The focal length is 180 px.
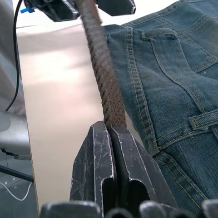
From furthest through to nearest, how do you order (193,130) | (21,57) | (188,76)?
(21,57) > (188,76) > (193,130)

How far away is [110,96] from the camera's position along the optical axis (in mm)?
96

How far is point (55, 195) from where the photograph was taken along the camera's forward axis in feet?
0.568

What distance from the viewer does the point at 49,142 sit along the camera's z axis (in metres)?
0.205

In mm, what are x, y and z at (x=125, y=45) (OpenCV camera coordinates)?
(24, -96, 268)

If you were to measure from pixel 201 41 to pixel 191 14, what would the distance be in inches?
3.01

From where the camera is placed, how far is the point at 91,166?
0.061m

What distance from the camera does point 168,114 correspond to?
187 millimetres

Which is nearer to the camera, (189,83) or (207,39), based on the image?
(189,83)

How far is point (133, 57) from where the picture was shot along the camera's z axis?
0.832 ft

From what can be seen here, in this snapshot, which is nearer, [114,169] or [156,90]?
[114,169]

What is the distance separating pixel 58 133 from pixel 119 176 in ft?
0.531

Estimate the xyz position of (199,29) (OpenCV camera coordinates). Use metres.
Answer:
(0.144, -0.126, 0.290)

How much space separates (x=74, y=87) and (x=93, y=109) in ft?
0.160

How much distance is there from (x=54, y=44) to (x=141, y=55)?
156 millimetres

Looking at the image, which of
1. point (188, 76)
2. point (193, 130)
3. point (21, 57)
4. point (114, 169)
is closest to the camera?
point (114, 169)

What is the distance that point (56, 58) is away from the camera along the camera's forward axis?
0.941 feet

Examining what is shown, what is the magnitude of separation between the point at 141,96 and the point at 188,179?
93 millimetres

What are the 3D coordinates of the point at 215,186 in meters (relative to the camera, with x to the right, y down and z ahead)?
(0.088, 0.064, 0.153)

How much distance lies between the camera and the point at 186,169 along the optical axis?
156mm

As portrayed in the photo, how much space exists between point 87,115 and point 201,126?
0.408 feet

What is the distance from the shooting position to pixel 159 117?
0.608 feet

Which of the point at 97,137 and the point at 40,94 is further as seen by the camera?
the point at 40,94
